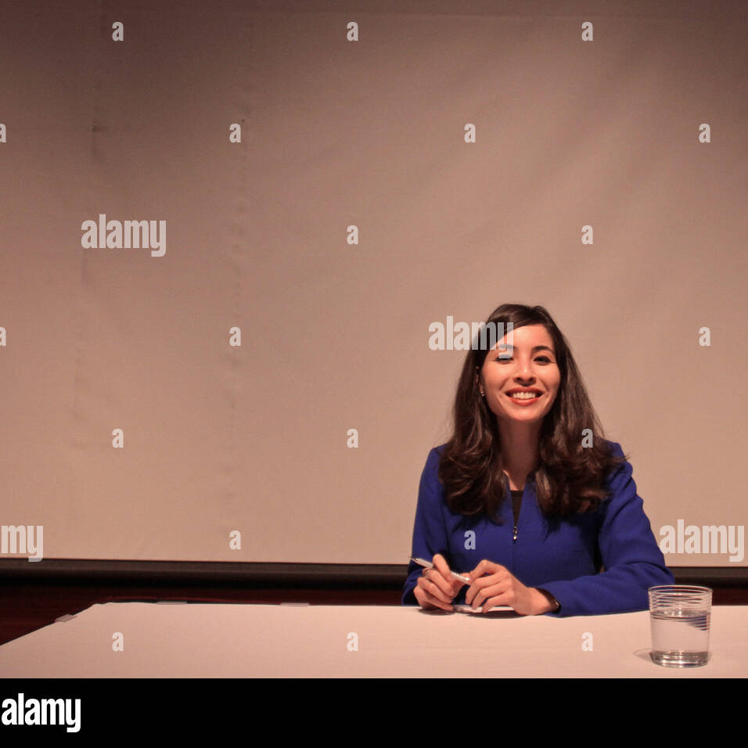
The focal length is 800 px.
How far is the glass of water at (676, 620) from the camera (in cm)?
97.3
